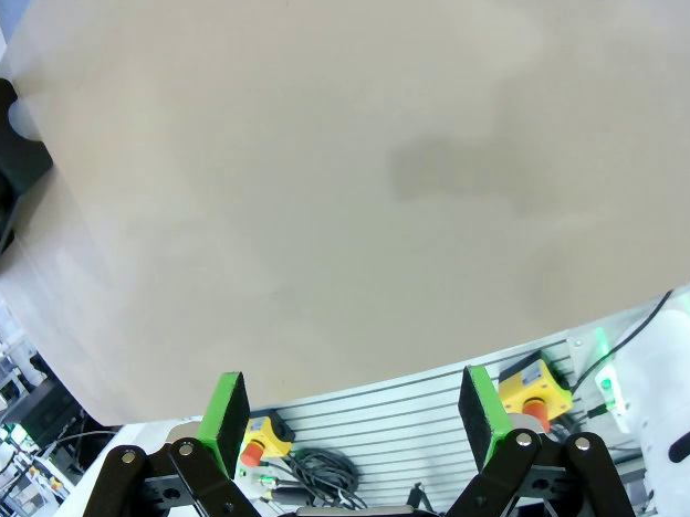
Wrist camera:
Q1. Looking at this photo, what's the depth of the point at (302, 27), in inches? Leave out the unit.
A1. 10.1

Q2. Find out if the point at (618, 361) is farther than 22 in from the camera
A2. No.

Q3. Estimate the distance from the camera to the point at (117, 90). Give it in inches. Leave out the unit.
A3. 12.7

